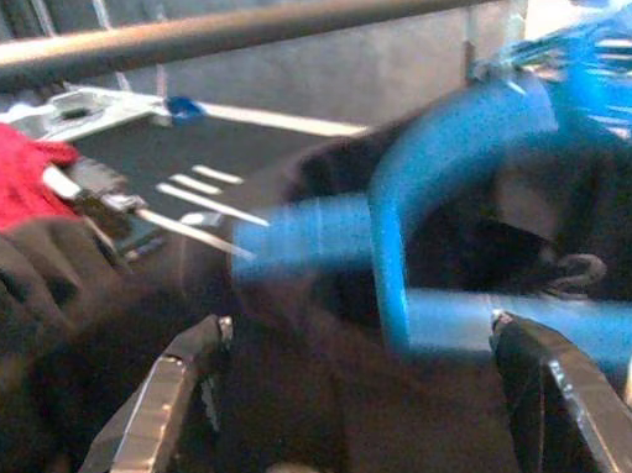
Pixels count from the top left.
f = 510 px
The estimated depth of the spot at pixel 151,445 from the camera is 7 centimeters.
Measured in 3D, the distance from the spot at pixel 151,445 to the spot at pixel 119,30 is 21 centimeters.
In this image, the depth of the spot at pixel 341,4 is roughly 31 centimeters.
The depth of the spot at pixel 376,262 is 14 centimeters.
